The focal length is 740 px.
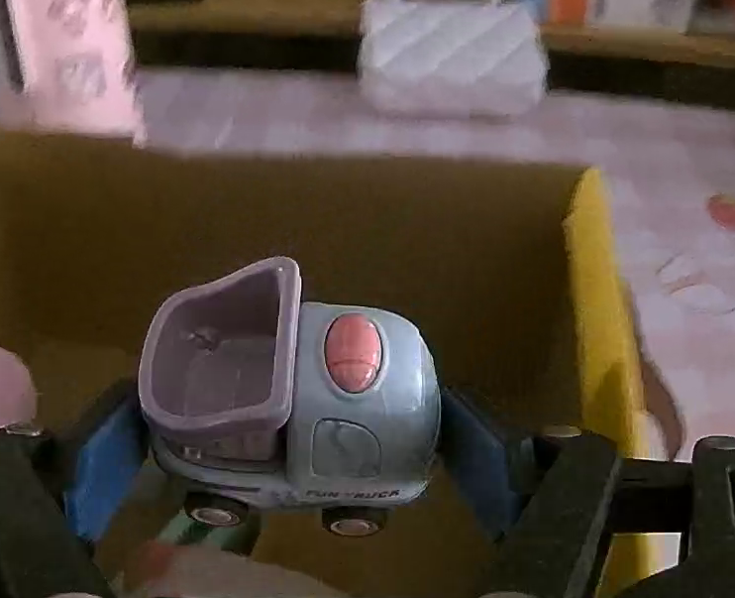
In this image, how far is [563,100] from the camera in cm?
50.6

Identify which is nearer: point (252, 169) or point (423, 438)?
point (423, 438)

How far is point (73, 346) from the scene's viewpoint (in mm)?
323

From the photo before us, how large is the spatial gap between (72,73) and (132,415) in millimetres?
293

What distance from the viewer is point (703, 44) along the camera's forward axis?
509 mm

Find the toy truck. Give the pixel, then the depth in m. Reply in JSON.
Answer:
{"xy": [286, 386], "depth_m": 0.108}

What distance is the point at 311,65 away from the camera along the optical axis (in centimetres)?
55.2

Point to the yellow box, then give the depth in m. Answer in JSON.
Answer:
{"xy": [598, 257], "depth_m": 0.208}

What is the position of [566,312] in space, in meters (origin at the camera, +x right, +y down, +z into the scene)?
(0.066, 0.005, 0.241)

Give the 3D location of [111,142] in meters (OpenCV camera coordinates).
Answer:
(-0.090, -0.055, 0.246)

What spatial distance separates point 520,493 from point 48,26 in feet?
1.093

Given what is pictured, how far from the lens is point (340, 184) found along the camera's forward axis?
247 mm

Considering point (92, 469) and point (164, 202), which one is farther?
point (164, 202)

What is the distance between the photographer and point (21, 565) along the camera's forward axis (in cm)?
6.2

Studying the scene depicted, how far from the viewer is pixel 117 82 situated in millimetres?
374

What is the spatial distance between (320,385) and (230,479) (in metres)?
0.021

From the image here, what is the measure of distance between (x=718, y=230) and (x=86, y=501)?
396 mm

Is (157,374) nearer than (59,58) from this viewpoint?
Yes

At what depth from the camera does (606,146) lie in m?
0.463
